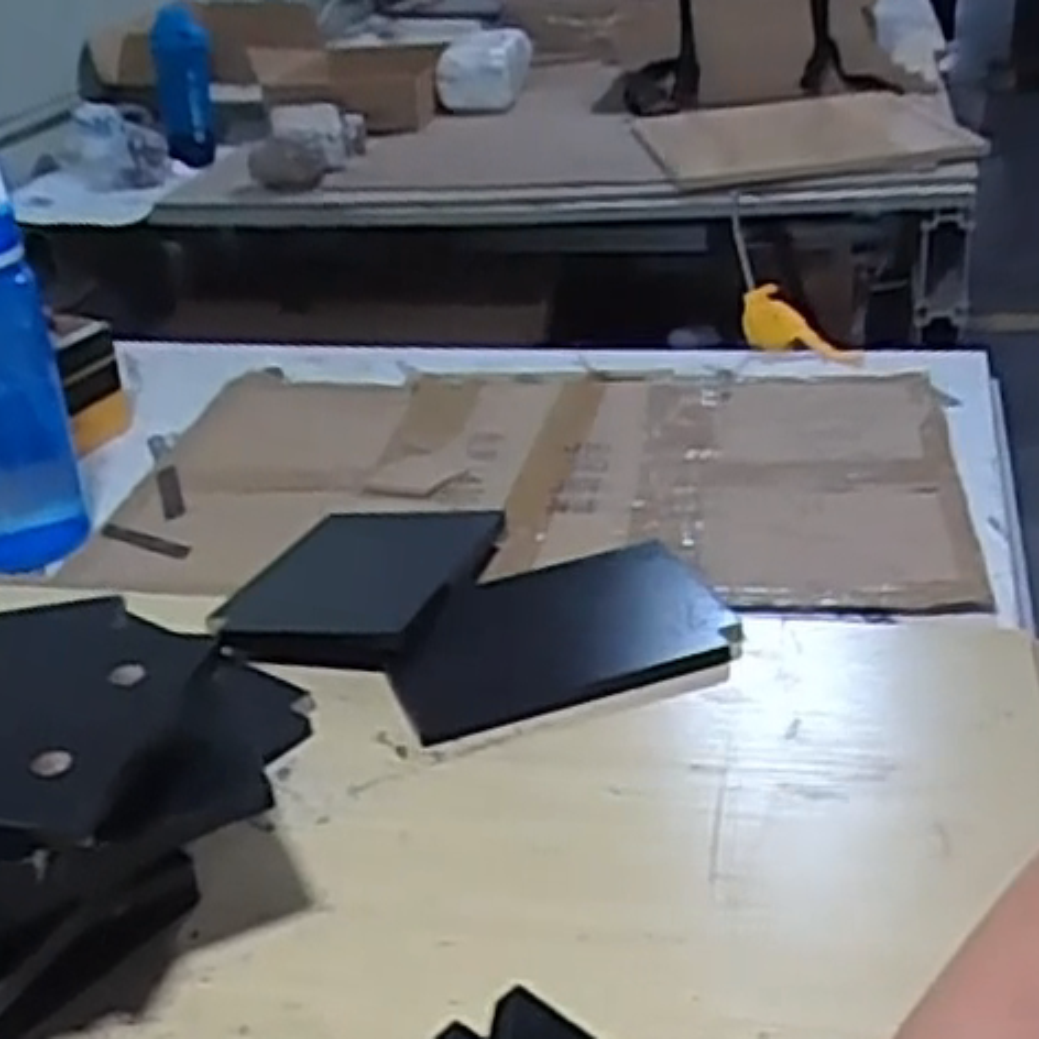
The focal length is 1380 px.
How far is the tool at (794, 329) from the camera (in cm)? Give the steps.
Opposite edges: (758, 285), (847, 362)
Physical span across the view ≈ 10.8 cm
Span in pixels = √((847 - 758)² + (362 - 285)²) = 118 px
Distance = focal length × physical span / span in pixels = 1380 × 10.8 / 118 = 126.3 cm
